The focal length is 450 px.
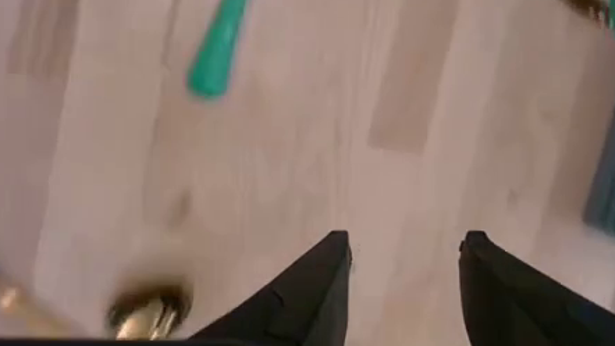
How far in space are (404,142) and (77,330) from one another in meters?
0.240

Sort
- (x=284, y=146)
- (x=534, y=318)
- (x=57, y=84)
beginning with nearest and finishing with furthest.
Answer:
(x=534, y=318)
(x=57, y=84)
(x=284, y=146)

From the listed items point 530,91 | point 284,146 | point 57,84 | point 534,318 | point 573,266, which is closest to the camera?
point 534,318

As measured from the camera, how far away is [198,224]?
0.292 metres

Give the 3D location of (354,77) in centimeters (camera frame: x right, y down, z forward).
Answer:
(3.3, -6.6, 30.6)

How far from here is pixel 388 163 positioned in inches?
12.75

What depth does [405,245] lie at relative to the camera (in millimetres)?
339

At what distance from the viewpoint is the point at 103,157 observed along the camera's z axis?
27.0 cm

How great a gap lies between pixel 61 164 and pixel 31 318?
9.0cm

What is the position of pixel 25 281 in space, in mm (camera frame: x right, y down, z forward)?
(-155, 60, 269)

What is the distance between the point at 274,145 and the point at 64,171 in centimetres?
11.9

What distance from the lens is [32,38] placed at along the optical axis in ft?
0.825

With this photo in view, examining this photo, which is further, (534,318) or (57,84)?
(57,84)

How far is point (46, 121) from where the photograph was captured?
26.0 centimetres

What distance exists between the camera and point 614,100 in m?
0.381

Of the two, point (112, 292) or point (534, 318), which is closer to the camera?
point (534, 318)

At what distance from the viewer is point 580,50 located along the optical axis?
361mm

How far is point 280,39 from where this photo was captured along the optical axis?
288 millimetres

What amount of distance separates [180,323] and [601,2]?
420mm

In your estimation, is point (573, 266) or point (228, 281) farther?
point (573, 266)

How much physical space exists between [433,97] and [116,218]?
227 mm

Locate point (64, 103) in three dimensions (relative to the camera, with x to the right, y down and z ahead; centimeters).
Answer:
(-13.1, -3.8, 26.1)

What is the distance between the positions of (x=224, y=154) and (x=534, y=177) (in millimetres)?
260
